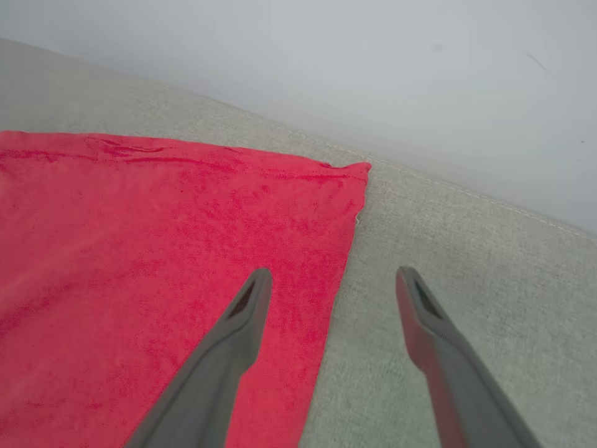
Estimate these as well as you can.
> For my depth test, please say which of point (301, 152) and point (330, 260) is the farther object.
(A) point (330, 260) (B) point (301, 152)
B
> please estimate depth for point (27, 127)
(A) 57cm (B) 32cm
B
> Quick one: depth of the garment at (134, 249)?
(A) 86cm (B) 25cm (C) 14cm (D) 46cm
B
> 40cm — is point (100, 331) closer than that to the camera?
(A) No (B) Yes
B
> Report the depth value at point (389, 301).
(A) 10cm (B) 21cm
B
